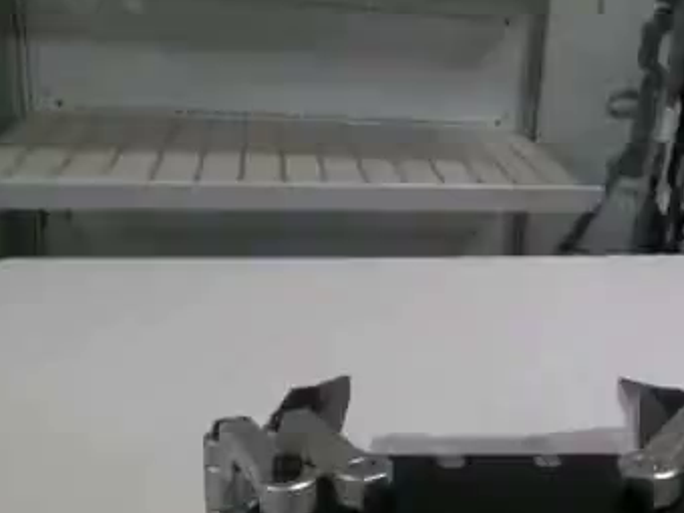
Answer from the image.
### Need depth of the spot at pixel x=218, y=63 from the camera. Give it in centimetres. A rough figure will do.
121 centimetres

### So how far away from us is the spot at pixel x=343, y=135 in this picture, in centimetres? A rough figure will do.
118 centimetres

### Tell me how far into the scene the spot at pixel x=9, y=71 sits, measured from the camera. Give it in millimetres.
1162 millimetres

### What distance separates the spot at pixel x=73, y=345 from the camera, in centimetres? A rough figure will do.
44 centimetres

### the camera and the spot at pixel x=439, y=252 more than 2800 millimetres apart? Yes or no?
No

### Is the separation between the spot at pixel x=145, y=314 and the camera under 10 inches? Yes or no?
No

